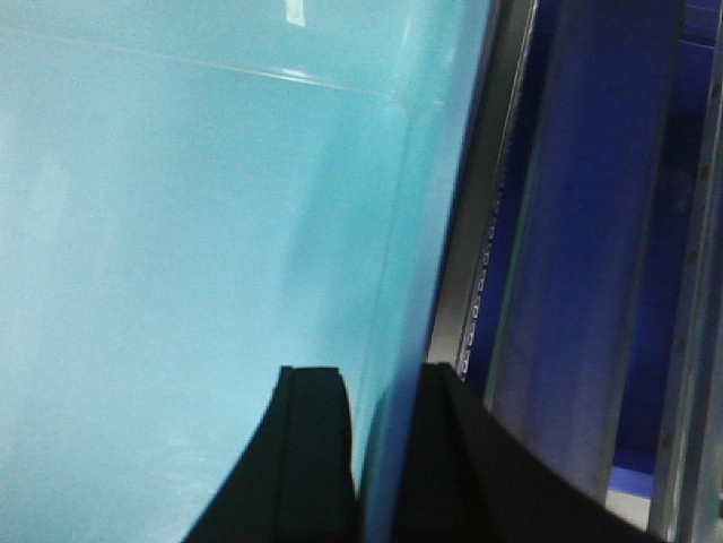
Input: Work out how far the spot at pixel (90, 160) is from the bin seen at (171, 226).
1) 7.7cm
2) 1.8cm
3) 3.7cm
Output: 3)
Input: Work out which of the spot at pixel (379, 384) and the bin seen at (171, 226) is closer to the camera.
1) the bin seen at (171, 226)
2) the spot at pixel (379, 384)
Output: 2)
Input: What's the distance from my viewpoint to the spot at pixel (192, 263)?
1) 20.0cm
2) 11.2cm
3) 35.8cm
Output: 1)
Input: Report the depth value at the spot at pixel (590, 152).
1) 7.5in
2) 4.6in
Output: 1)
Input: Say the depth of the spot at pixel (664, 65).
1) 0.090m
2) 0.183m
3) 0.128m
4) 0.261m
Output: 2)
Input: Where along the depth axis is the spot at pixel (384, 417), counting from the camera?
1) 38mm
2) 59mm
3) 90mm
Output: 3)
